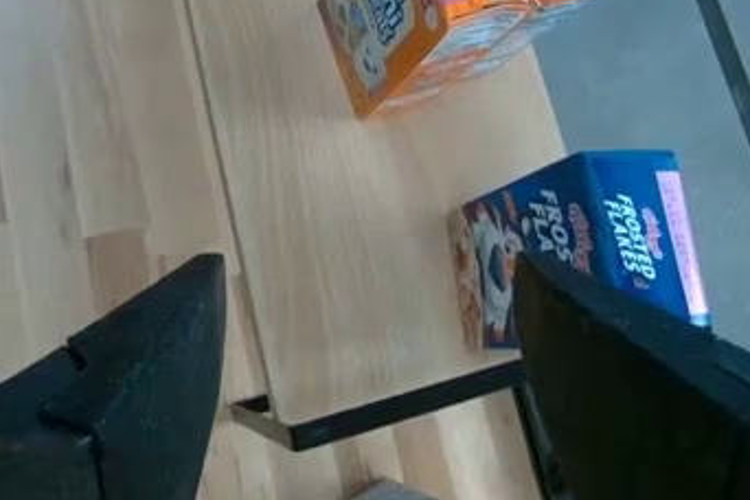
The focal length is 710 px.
The blue box at (593, 211) lies roughly 182mm from the fingertips.
